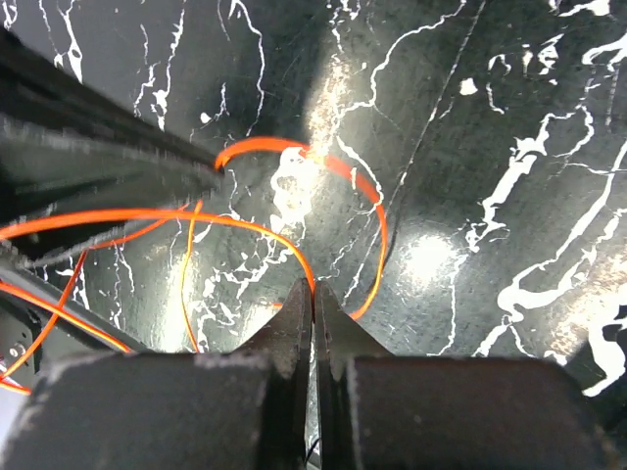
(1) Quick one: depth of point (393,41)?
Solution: about 16.4 cm
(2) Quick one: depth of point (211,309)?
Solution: about 26.4 cm
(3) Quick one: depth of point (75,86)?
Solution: about 12.9 cm
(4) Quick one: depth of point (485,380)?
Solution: about 3.3 cm
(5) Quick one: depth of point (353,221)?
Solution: about 20.1 cm
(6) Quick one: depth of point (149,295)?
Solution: about 28.4 cm
